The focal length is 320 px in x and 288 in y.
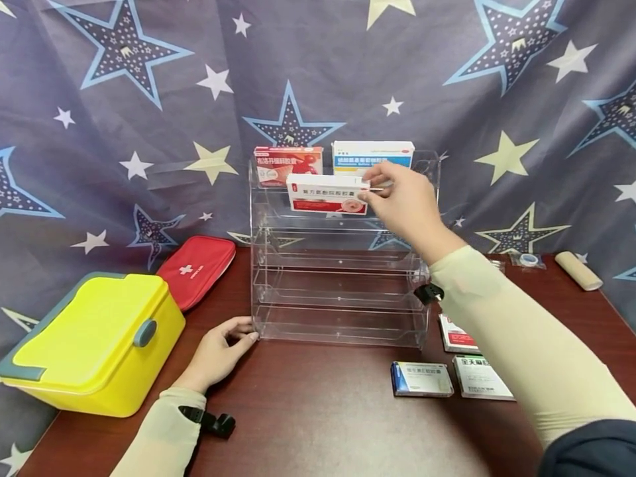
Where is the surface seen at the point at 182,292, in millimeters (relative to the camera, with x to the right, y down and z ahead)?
(-293, 130, 691)

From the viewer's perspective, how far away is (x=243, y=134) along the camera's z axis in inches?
25.65

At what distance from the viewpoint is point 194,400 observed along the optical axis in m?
0.477

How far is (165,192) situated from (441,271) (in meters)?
0.618

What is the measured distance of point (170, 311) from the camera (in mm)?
579

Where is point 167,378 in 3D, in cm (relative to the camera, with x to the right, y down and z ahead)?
(-26.6, 27.6, 56.7)

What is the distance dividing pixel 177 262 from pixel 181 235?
0.305ft

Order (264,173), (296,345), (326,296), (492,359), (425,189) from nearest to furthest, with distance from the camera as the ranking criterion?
1. (492,359)
2. (425,189)
3. (264,173)
4. (296,345)
5. (326,296)

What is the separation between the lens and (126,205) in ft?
2.182

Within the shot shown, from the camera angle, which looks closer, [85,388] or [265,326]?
[85,388]

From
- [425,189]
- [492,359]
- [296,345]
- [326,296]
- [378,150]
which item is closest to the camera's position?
[492,359]

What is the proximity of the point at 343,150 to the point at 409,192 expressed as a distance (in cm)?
14.5

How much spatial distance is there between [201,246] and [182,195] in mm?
146

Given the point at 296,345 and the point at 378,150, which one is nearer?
the point at 378,150

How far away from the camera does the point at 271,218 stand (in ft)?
2.436

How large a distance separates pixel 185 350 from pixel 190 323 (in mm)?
73

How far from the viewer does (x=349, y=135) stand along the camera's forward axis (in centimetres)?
59.6

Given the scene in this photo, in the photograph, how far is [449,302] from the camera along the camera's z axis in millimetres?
399

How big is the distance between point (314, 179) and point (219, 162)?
30.2 cm

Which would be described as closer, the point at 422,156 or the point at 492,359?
the point at 492,359

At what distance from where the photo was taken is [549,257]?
746mm

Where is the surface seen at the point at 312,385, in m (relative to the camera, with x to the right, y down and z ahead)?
(-0.010, 0.279, 0.548)

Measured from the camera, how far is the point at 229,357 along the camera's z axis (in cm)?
53.6
